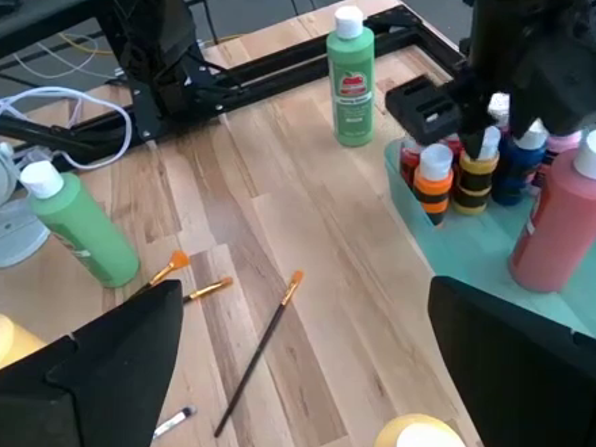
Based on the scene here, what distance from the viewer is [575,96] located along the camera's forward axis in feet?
0.889

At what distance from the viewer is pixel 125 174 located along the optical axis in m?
0.584

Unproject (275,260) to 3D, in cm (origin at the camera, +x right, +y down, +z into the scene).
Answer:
(-2.4, 3.9, 46.8)

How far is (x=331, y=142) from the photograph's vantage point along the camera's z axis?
562mm

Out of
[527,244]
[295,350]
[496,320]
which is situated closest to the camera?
[496,320]

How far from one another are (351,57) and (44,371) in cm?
44.5

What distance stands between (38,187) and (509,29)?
37.4cm

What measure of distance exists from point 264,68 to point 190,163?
19.6cm

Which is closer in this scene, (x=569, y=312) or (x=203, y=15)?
(x=569, y=312)

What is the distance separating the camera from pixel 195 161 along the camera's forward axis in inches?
22.69

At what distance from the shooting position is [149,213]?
20.97 inches

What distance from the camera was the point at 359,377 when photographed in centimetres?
38.5

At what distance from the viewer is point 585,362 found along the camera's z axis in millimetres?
66

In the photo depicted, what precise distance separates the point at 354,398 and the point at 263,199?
246mm

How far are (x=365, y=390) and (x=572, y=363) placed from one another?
0.335 meters

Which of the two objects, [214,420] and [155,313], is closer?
[155,313]

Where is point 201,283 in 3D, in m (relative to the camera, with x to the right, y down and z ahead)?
(-0.103, 0.064, 0.462)

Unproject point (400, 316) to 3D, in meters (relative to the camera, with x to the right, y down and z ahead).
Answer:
(0.094, 0.086, 0.413)

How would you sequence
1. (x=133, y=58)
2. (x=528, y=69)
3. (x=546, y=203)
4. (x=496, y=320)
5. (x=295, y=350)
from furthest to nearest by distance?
(x=133, y=58), (x=295, y=350), (x=546, y=203), (x=528, y=69), (x=496, y=320)

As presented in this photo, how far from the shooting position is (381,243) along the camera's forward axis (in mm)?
464

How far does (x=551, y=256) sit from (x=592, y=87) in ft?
0.490

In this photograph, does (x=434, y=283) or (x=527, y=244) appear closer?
(x=434, y=283)

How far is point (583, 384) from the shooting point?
0.064m
